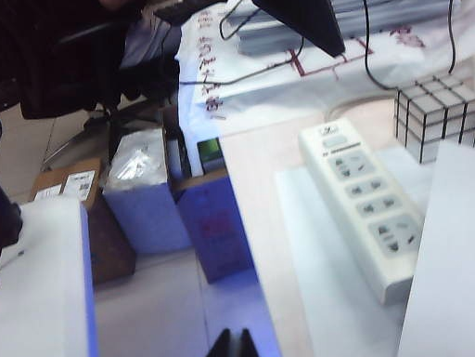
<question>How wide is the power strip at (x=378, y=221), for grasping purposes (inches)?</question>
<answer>Around 2.3 in, I'd say.</answer>
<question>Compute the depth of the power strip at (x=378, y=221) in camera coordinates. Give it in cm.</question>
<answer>Around 32.0 cm.</answer>
